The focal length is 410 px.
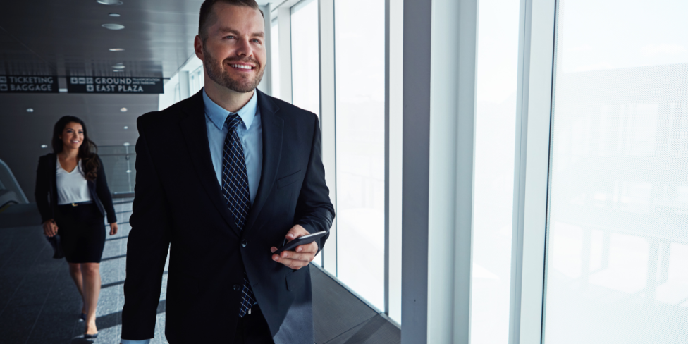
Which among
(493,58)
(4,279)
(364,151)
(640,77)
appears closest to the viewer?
(640,77)

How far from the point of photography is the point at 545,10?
1606 millimetres

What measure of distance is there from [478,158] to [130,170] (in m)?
10.6

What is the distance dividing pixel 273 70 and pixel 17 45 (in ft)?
16.0

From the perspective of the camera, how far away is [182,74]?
11.4 m

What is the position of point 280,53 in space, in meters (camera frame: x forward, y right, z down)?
(4.69, -0.73, -1.36)

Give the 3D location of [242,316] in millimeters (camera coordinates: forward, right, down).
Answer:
(1295, -322, 459)

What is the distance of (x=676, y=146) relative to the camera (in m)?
1.20

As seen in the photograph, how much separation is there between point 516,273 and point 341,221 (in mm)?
2358

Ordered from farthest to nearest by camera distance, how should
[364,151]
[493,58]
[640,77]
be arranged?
[364,151]
[493,58]
[640,77]

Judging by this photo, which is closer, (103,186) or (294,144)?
(294,144)

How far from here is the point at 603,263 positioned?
1.43 metres

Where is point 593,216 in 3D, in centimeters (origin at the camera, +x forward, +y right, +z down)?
(146, 89, 16)

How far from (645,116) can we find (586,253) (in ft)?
1.70

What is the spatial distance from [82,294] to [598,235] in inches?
155

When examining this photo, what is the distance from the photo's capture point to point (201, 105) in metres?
1.35

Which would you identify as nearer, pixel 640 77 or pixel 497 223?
pixel 640 77

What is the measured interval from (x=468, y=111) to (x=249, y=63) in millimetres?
1012

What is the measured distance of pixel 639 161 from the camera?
1.30m

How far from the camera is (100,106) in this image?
12.2 meters

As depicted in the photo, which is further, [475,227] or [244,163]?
[475,227]

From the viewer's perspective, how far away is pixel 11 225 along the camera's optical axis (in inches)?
309

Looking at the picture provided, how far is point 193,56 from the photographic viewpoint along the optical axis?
8242 mm
